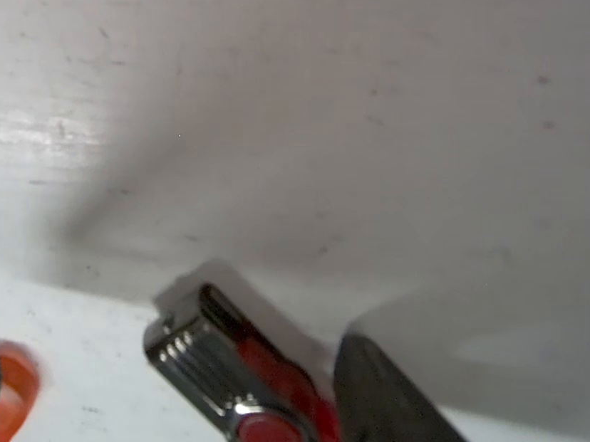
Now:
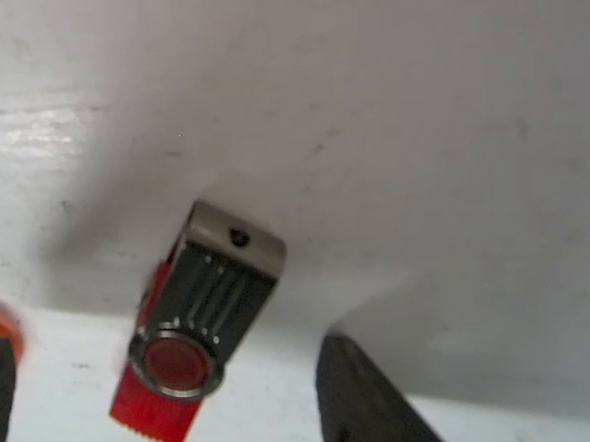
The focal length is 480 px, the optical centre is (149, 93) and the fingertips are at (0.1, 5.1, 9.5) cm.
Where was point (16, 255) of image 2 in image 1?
[41, 306]
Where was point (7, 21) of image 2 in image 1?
[54, 108]
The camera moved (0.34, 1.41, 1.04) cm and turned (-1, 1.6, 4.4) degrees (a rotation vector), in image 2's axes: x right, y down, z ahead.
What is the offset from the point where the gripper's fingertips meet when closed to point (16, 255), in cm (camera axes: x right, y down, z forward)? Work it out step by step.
Match in image 1: (41, 306)
Lens distortion: small
With the camera's turn undone = (41, 306) rotated by (1, -1.6, -4.4) degrees = (44, 305)
Disparity in y = 305 - 255 = 50 px
Pixels from centre = 305 - 93 = 212 px
Depth = (focal length · move down - pixels from centre · move ahead) / disparity = (480 · 1.41 - 212 · 1.04) / 50 = (676.8 - 220.48) / 50 = 456.32 / 50 = 9.1 cm
Right of the camera ≈ -2.6 cm
Down from the camera ≈ 2.9 cm
Offset = (right, down, depth) - fingertips = (-2.6, 2.9, 9.1) - (0.1, 5.1, 9.5) = (-2.7, -2.2, -0.4) cm
Between the fingers? no
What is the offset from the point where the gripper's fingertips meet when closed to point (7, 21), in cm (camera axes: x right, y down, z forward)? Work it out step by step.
Match in image 1: (54, 108)
Lens distortion: small
With the camera's turn undone = (54, 108) rotated by (1, -1.6, -4.4) degrees = (41, 107)
Disparity in y = 107 - 21 = 86 px
Pixels from centre = 107 - 93 = 14 px
Depth = (focal length · move down - pixels from centre · move ahead) / disparity = (480 · 1.41 - 14 · 1.04) / 86 = (676.8 - 14.56) / 86 = 662.24 / 86 = 7.7 cm
Right of the camera = (x - centre x) · depth / focal length = (7 - 149) · 7.7 / 480 = -2.3 cm
Down from the camera = (y - centre y) · depth / focal length = (21 - 93) · 7.7 / 480 = -1.2 cm
Offset = (right, down, depth) - fingertips = (-2.3, -1.2, 7.7) - (0.1, 5.1, 9.5) = (-2.4, -6.3, -1.8) cm
Between the fingers? no
